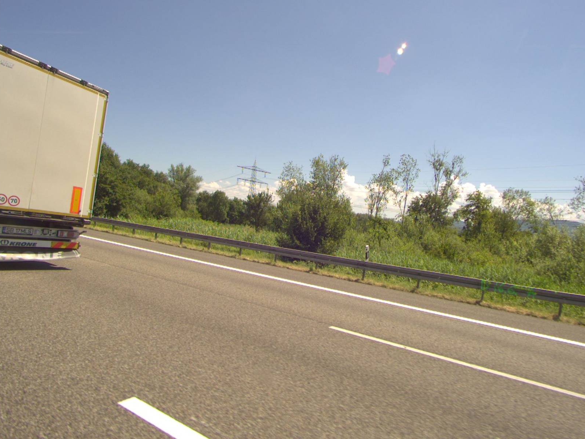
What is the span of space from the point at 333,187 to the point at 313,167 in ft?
11.7

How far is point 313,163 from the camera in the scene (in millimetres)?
46668

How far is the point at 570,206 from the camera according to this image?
2886 centimetres

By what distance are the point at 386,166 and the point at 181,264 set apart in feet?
123

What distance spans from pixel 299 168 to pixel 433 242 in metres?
21.6

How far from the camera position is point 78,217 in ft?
23.0

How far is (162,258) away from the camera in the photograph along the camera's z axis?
1279cm

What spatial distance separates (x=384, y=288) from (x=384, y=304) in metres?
3.48

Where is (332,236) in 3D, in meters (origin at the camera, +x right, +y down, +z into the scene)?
(2.01, 0.85, 18.34)

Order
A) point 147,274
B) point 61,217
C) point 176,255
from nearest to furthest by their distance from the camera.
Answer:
point 61,217
point 147,274
point 176,255

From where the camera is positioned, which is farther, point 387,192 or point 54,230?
point 387,192

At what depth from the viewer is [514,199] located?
4124 cm

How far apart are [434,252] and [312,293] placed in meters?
19.7

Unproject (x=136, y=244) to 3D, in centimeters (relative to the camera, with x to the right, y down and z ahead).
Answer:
(-710, 112, 1639)

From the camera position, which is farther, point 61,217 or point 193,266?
point 193,266

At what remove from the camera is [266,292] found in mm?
8547

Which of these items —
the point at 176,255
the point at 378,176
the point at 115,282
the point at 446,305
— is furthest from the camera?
the point at 378,176

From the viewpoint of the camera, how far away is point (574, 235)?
79.8ft

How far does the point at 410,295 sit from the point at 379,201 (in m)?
34.8

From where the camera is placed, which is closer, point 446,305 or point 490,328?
point 490,328

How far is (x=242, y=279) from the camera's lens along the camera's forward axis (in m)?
10.2

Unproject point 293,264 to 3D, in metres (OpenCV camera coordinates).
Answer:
(0.06, 2.02, 16.78)

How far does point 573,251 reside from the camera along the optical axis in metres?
23.7
